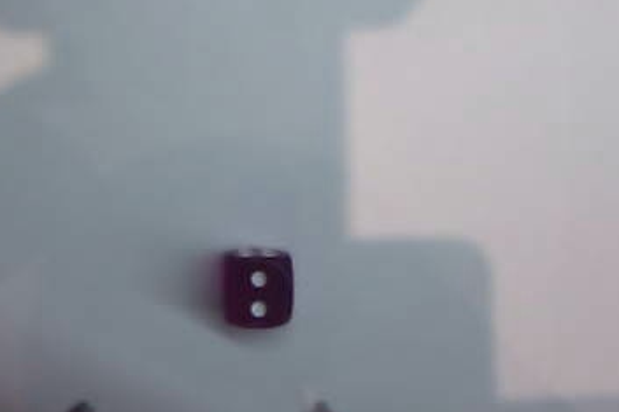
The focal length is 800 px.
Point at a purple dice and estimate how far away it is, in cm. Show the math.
Location: (256, 274)
Endpoints: (257, 248), (257, 326)
Size in pixels = 326 - 248 = 78 px
Real size ~ 1.3 cm
Distance = focal length * real size / size in pixels = 800 * 1.3 / 78 = 13.3 cm
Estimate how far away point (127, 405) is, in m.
0.14
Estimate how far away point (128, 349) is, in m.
0.14
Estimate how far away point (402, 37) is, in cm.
14.8
